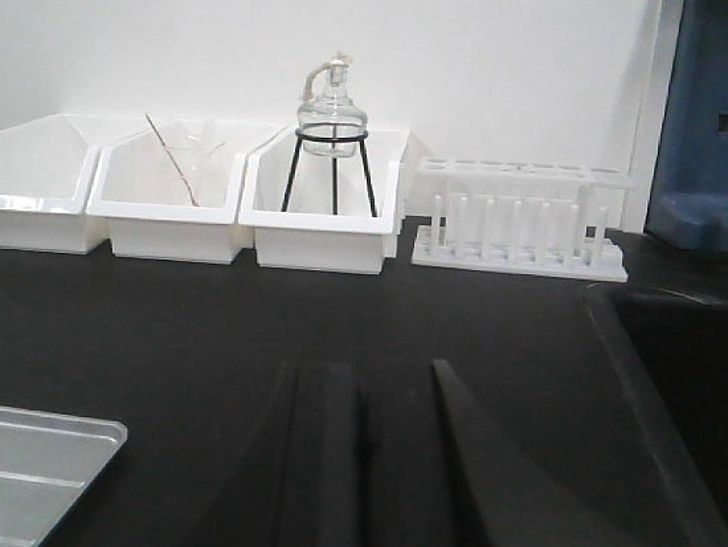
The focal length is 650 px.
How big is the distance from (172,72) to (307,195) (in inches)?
9.60

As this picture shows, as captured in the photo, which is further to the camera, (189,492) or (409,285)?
(409,285)

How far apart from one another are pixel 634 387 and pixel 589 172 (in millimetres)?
276

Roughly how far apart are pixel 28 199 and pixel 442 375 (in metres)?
0.66

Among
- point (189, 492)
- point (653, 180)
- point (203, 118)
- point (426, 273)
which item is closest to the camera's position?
point (189, 492)

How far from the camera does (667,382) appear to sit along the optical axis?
603 millimetres

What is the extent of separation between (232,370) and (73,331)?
0.489 feet

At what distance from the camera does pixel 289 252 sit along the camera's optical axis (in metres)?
0.67

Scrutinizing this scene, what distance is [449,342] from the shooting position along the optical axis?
54.2 cm

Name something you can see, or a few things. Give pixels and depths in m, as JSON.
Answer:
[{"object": "black bench", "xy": [205, 325], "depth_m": 0.558}, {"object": "tray", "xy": [52, 449], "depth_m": 0.406}]

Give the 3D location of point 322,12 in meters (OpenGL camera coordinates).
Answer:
(-0.050, 0.312, -0.771)

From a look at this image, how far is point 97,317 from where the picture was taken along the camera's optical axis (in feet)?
1.85

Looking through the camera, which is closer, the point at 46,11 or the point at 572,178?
the point at 572,178

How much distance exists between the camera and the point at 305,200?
77.7cm

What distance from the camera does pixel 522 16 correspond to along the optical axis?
74.2 cm

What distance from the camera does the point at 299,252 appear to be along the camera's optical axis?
66.3 centimetres

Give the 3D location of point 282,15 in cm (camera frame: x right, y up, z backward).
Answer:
(-9.8, 31.2, -77.9)

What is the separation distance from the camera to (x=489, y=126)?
0.80 metres
